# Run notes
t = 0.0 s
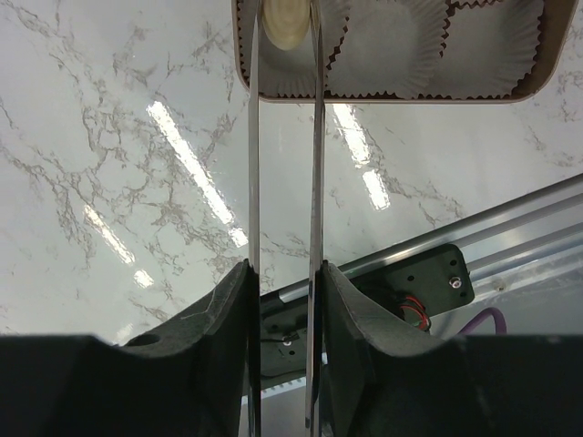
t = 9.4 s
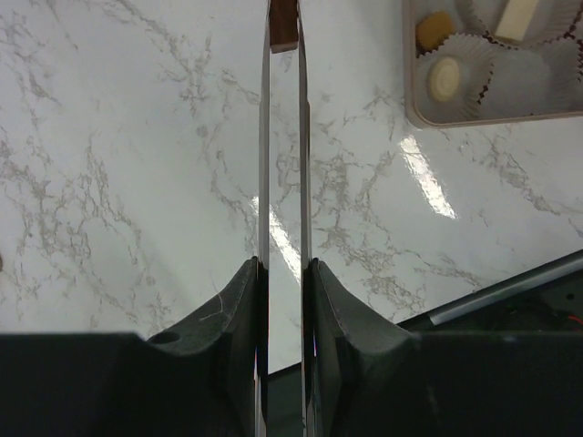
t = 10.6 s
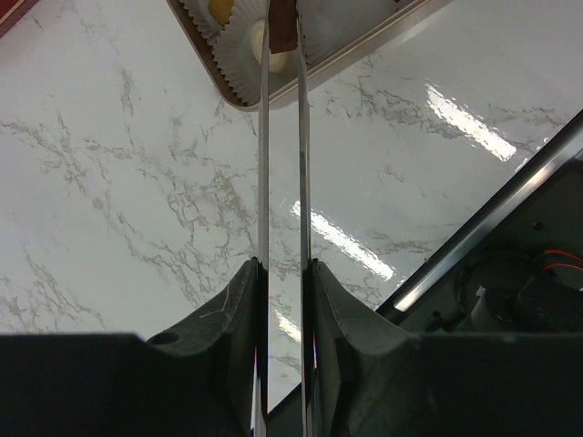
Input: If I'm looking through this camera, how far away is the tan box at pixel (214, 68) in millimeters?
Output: 244 millimeters
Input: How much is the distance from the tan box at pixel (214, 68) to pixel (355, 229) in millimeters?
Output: 164 millimeters
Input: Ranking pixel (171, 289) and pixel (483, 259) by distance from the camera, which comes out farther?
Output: pixel (171, 289)
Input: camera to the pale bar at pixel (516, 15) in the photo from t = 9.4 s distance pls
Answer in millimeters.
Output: 284 millimeters
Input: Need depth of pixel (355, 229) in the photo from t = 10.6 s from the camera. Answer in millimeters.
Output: 298 millimeters
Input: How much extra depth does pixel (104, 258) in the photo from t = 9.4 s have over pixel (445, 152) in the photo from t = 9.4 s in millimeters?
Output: 109 millimeters
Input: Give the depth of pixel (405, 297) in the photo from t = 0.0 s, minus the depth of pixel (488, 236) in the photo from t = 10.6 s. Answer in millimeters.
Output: 78 millimeters
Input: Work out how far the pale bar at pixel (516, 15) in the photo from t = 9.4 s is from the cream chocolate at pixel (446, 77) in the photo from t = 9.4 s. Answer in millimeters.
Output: 66 millimeters
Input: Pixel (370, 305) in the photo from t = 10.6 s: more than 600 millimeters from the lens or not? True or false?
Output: false
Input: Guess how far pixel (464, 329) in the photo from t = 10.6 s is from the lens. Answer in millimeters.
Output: 181 millimeters
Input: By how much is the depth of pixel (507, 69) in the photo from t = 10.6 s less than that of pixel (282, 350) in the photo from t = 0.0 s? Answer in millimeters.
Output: 139 millimeters
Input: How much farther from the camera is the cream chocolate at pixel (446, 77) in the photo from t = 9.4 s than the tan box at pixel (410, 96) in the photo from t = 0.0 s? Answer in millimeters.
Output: 77 millimeters
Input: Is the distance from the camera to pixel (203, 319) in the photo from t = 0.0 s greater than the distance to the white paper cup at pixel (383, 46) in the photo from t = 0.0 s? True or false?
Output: false
